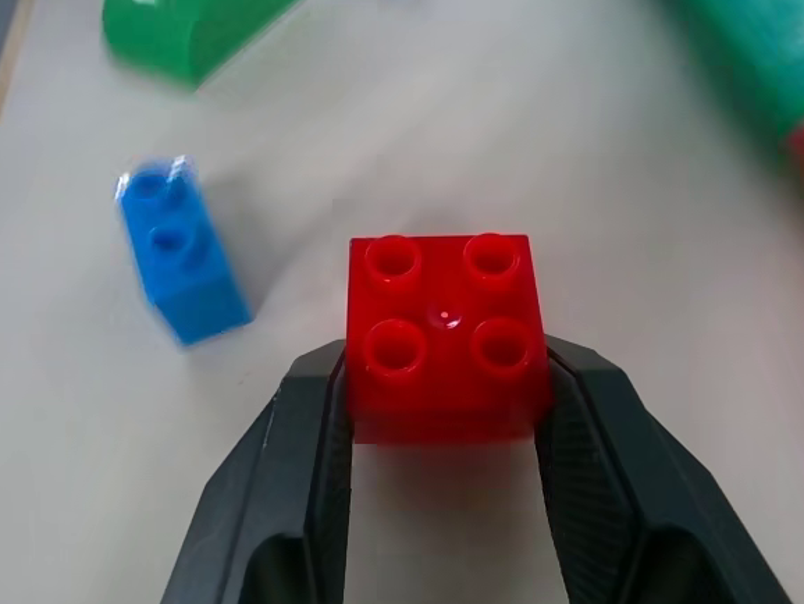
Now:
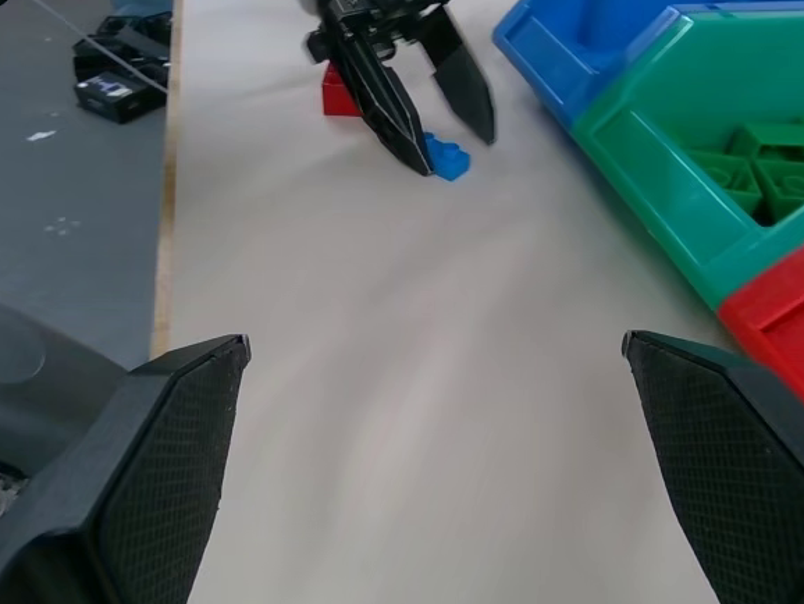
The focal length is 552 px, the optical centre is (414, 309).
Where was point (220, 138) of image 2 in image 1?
out of view
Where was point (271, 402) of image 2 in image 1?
[84, 251]
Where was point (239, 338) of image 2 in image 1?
on the gripper
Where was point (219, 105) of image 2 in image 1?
out of view
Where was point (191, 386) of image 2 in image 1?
on the gripper
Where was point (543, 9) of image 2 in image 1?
out of view
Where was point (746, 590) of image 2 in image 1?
on the gripper
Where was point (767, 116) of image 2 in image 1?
out of view
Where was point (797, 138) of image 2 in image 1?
out of view
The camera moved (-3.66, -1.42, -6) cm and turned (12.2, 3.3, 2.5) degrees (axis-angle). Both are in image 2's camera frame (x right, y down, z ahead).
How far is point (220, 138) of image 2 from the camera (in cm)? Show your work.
In image 1: out of view, so can't triangulate
Estimated depth: about 28.9 cm
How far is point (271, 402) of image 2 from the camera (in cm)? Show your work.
In image 1: (84, 251)
Lens distortion: small
Corrected for the turn = (84, 251) rotated by (-12.2, -3.3, -2.5) degrees = (38, 385)
Disparity in x = 38 - 271 = -233 px
Pixels from centre = 38 - 414 = -376 px
Depth = (focal length * move right - pixels from centre * move ahead) / disparity = (552 * (-3.66) - (-376) * (-6)) / (-233) = (-2020.32 - 2256) / (-233) = -4276.32 / (-233) = 18.4 cm
